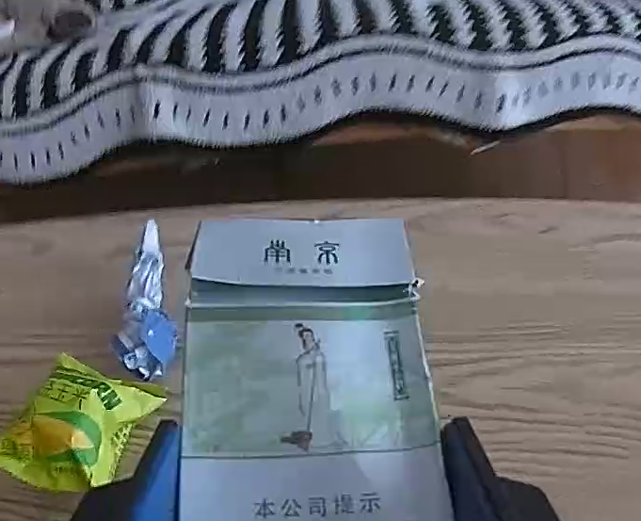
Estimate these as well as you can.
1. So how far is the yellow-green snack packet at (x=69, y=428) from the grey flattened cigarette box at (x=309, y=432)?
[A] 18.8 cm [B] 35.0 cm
[A]
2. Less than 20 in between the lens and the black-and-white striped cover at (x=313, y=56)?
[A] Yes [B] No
[B]
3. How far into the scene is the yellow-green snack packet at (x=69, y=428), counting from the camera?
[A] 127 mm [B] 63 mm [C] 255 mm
[C]
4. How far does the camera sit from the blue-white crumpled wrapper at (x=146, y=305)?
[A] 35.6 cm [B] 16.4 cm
[A]
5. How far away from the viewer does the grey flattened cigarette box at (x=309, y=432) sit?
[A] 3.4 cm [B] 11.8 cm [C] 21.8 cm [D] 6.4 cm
[B]
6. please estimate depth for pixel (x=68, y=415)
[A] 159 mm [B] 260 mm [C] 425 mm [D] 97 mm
[B]
